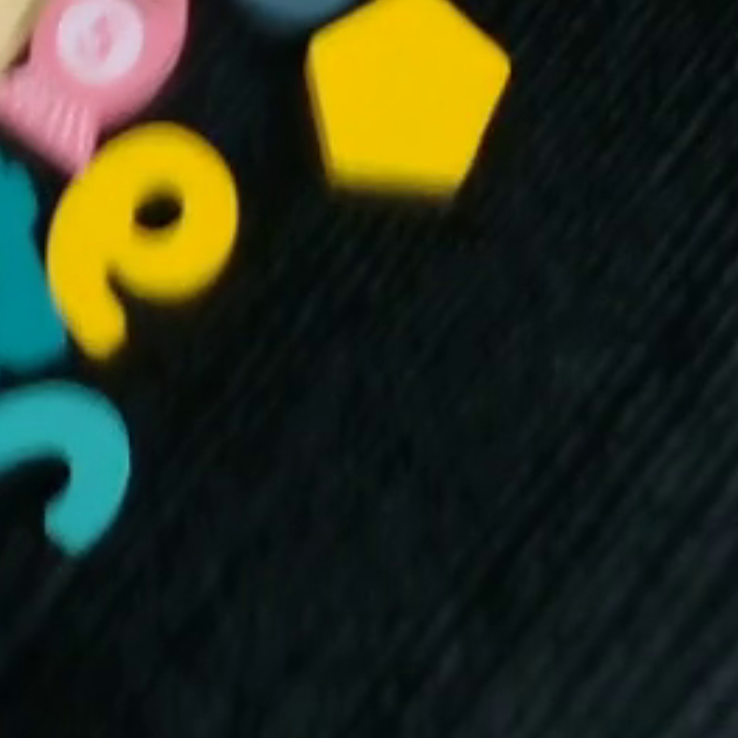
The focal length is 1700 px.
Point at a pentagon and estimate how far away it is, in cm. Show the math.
Location: (408, 85)
Edge pixels: (308, 53), (487, 128)
Size in the image = √((487 − 308)² + (128 − 53)²) = 194 px
Actual size ≈ 3.3 cm
Distance from the camera = focal length × actual size ÷ size in the image = 1700 × 3.3 ÷ 194 = 28.9 cm
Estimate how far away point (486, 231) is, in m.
0.30
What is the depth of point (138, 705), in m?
0.29
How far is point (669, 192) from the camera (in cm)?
29.8
